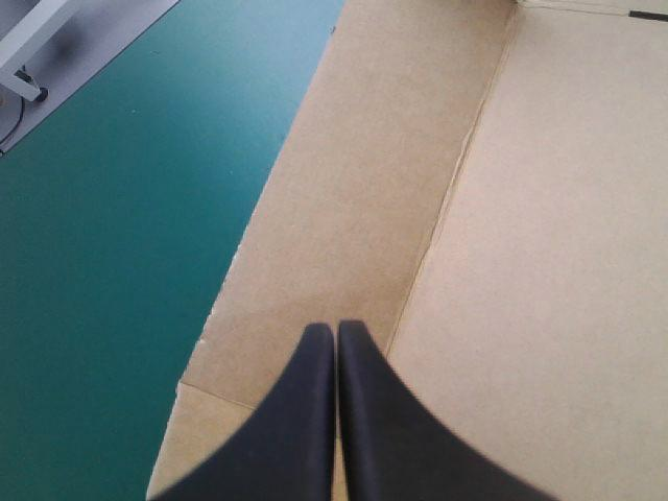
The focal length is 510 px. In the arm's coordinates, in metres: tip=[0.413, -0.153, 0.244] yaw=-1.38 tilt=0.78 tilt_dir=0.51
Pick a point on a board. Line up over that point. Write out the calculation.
Board: pixel (522, 262)
Going straight down, the gripper lands at: (434, 393)
Offset right in the picture ~ 0.054 m
Offset up in the picture ~ 0.064 m
Picture right, in the arm's axes = (cos(yaw), sin(yaw)) = (cos(-1.38), sin(-1.38)) = (0.190, -0.982)
Picture up, in the arm's axes = (-sin(yaw), cos(yaw)) = (0.982, 0.190)
Move = offset right * picture right + offset up * picture up = 0.054 * (0.190, -0.982) + 0.064 * (0.982, 0.190) = (0.073, -0.041) m
New position = tip + move = (0.413, -0.153) + (0.073, -0.041) = (0.486, -0.194) m
Length of the move = sqrt(0.073**2 + (-0.041)**2) = 0.084 m
Lined up already (within 0.02 m)? 0.084 >= 0.02, so no
